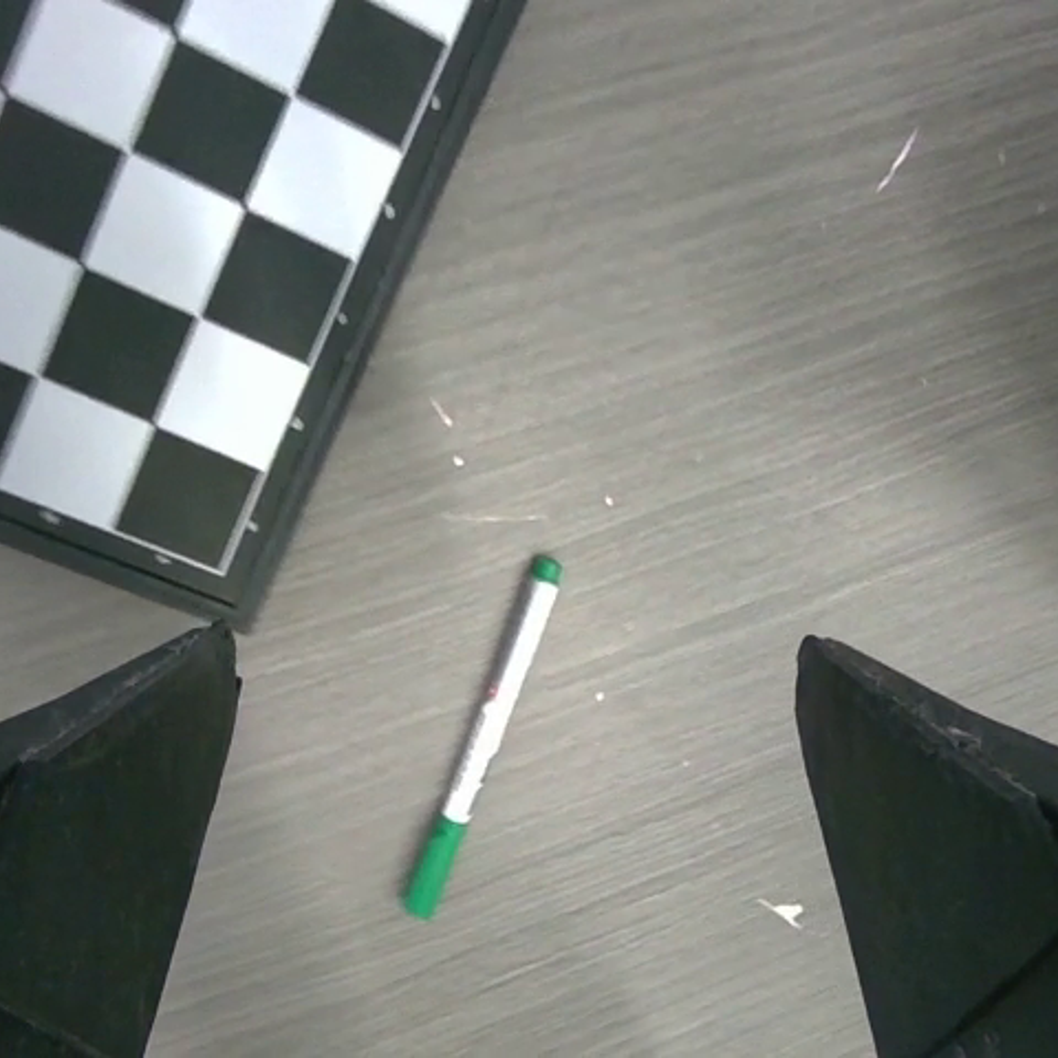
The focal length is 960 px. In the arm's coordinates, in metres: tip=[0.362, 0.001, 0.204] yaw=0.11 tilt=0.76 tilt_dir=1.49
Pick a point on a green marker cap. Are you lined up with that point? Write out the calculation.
Green marker cap: pixel (448, 832)
Spot straight below the gripper: (427, 516)
Offset right in the picture ≈ 0.006 m
Offset up in the picture ≈ -0.116 m
Picture right, in the arm's axes = (cos(yaw), sin(yaw)) = (cos(0.11), sin(0.11)) = (0.994, 0.110)
Picture up, in the arm's axes = (-sin(yaw), cos(yaw)) = (-0.110, 0.994)
Move = offset right × picture right + offset up × picture up = 0.006 × (0.994, 0.110) + (-0.116) × (-0.110, 0.994) = (0.019, -0.115) m
Target = tip + move = (0.362, 0.001) + (0.019, -0.115) = (0.381, -0.114) m
Length of the move = √(0.019² + (-0.115)²) = 0.117 m
Lined up (within 0.02 m)? 0.117 ≥ 0.02, so no
